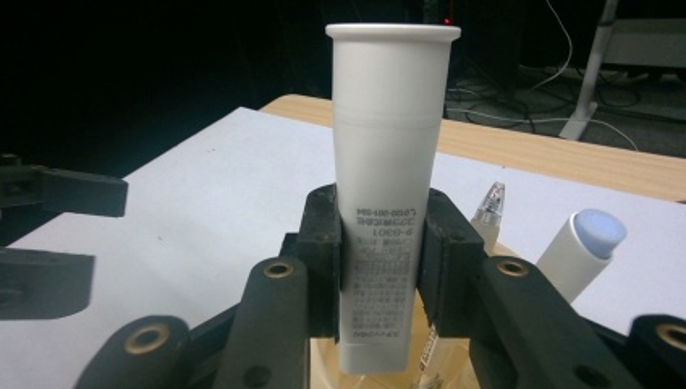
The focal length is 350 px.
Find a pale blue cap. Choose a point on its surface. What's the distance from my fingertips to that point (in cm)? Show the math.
Where the fingertips would meet: at (369, 220), depth ≈ 11.2 cm
Pale blue cap: at (602, 229), depth ≈ 8.1 cm
Ahead = object depth - fingertip depth = 8.1 - 11.2 = -3.1 cm
Right of the fingertips ≈ 5.2 cm
Down from the fingertips ≈ 0.0 cm
Total distance = sqrt(ahead^2 + right^2 + down^2) = sqrt((-3.1)^2 + 5.2^2 + 0.0^2) = 6.1 cm
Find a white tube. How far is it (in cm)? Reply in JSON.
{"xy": [389, 162], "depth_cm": 7.2}
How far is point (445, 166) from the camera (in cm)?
34.6
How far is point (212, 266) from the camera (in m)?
0.296
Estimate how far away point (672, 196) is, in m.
0.290
